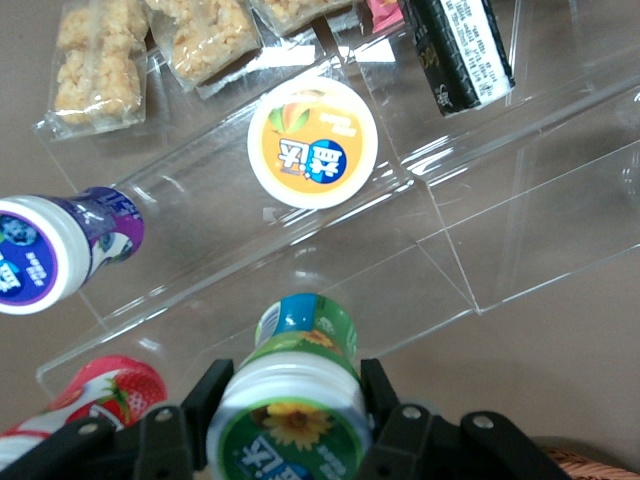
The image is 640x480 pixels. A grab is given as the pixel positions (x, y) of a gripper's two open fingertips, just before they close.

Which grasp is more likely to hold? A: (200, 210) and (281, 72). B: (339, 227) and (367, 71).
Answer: B

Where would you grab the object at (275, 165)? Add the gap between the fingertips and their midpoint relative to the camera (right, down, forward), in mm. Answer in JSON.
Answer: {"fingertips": [[292, 219], [340, 67]], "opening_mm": 77, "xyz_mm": [-4, -46, 190]}

